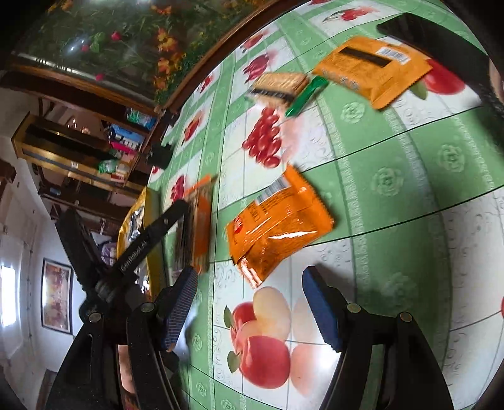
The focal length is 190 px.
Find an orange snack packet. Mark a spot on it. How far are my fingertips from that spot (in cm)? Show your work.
Where the fingertips would meet: at (250, 271), depth: about 12.9 cm
Orange snack packet: at (287, 217), depth: about 12.7 cm
Ahead = object depth - fingertip depth = 12.7 - 12.9 = -0.2 cm
Right of the fingertips: about 2.5 cm
Down from the fingertips: about -3.7 cm
Straight-line distance = sqrt(ahead^2 + right^2 + down^2) = sqrt((-0.2)^2 + 2.5^2 + (-3.7)^2) = 4.5 cm
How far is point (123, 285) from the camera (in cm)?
13.9
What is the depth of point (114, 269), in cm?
13.5
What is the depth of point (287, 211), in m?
0.129
